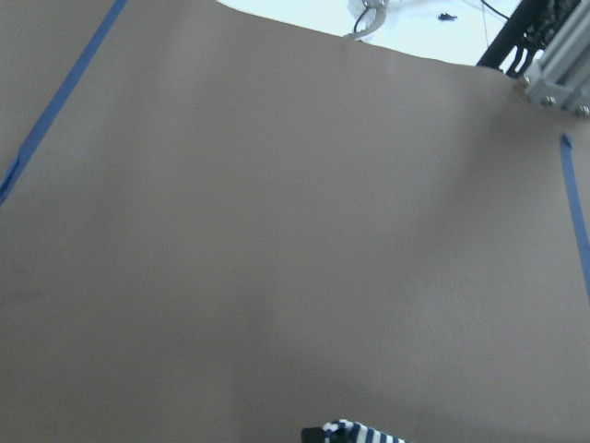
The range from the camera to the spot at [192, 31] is 14.6 inches.
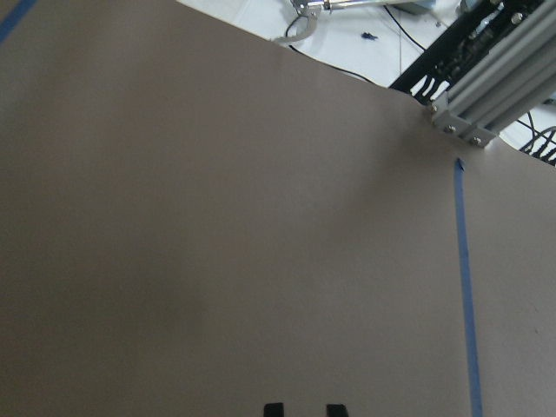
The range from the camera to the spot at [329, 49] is 23.2 inches.
